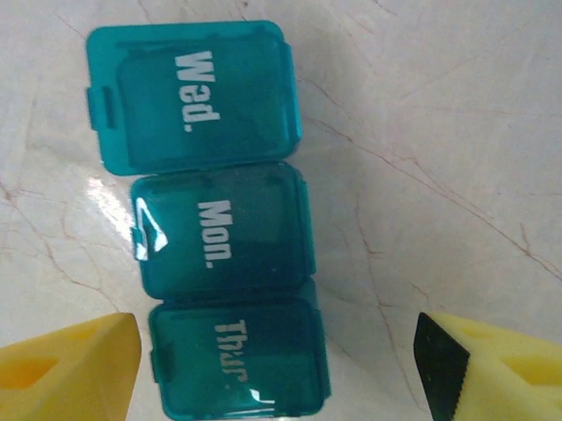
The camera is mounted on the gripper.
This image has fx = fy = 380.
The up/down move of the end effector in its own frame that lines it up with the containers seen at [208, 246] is 2.3 cm up.
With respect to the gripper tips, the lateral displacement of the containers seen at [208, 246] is 1.6 cm left.
